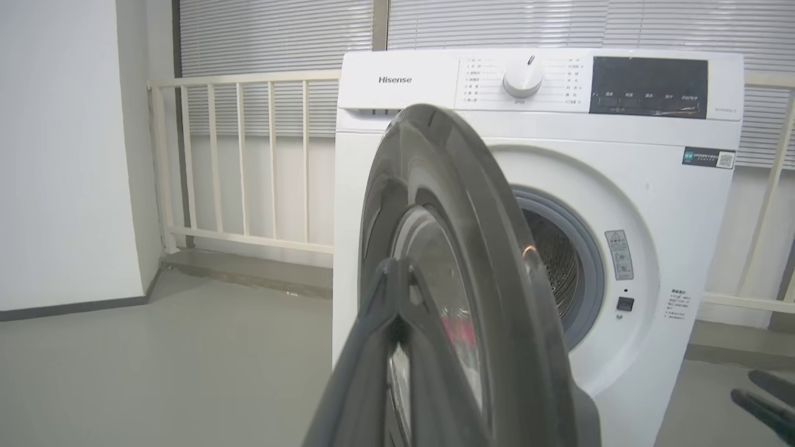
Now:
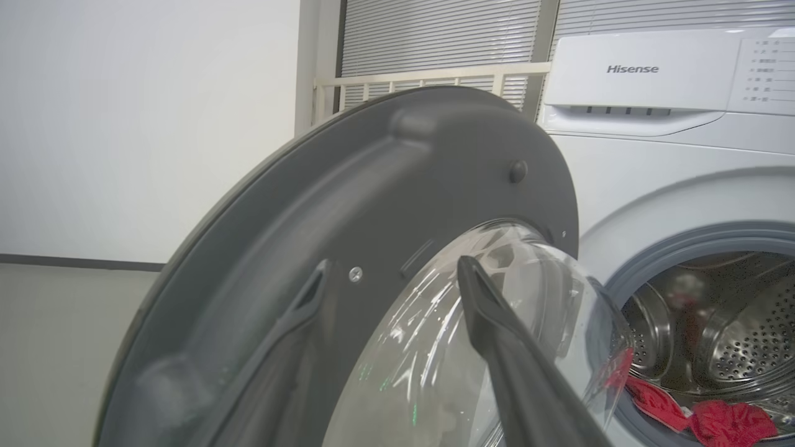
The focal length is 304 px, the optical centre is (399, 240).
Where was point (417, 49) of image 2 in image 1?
[263, 50]
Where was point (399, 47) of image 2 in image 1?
[243, 48]
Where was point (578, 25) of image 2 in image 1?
[403, 34]
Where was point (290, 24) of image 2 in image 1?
[107, 22]
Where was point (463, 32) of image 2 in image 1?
[306, 36]
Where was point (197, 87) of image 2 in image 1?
out of view
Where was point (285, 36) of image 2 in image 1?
[102, 35]
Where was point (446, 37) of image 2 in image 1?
[290, 40]
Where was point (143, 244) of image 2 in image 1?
out of view
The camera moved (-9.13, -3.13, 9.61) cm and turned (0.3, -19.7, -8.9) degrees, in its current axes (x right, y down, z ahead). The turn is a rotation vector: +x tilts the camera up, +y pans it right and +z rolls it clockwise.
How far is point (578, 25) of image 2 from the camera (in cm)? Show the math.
In image 1: (403, 34)
Lens distortion: too large to triangulate
Estimated depth ≈ 114.8 cm
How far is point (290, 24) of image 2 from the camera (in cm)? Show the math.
In image 1: (107, 22)
Lens distortion: too large to triangulate
Estimated depth ≈ 133.9 cm
